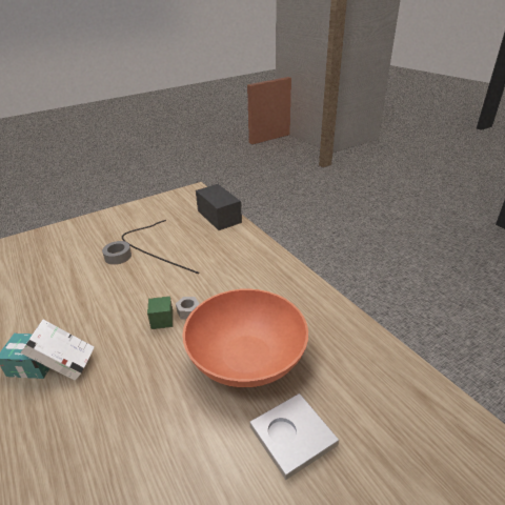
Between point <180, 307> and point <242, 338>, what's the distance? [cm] 10.6
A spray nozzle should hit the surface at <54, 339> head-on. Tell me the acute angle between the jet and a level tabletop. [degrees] 49
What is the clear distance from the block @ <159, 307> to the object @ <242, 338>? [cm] 4.4
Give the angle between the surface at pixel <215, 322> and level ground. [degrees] 47
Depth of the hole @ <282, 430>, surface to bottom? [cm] 0.7
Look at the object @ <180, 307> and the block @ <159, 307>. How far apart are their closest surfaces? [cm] 0.5
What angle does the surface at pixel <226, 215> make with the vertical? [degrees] 0
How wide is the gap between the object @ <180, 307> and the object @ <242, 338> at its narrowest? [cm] 3.6
